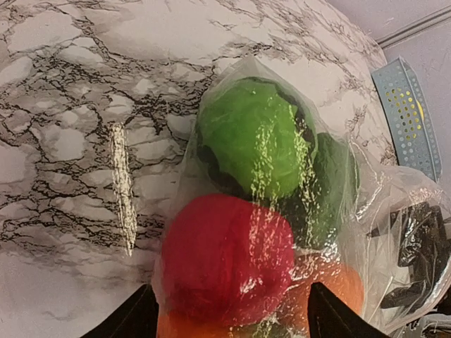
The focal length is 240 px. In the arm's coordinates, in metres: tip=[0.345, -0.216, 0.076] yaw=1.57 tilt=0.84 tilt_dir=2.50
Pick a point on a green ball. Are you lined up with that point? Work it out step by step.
Green ball: pixel (257, 130)
Going straight down, the gripper lands at: (226, 294)
Gap right in the image ≈ 0.016 m
Gap up in the image ≈ 0.078 m
Image right, in the arm's axes = (cos(yaw), sin(yaw)) = (cos(1.57), sin(1.57)) = (0.001, 1.000)
Image up, in the arm's axes = (-sin(yaw), cos(yaw)) = (-1.000, 0.001)
Move = gap right · image right + gap up · image up = 0.016 · (0.001, 1.000) + 0.078 · (-1.000, 0.001) = (-0.078, 0.016) m
New position = tip + move = (0.345, -0.216) + (-0.078, 0.016) = (0.267, -0.200) m
Length of the move = √((-0.078)² + 0.016²) = 0.080 m
Lined up (within 0.02 m)? 0.080 ≥ 0.02, so no
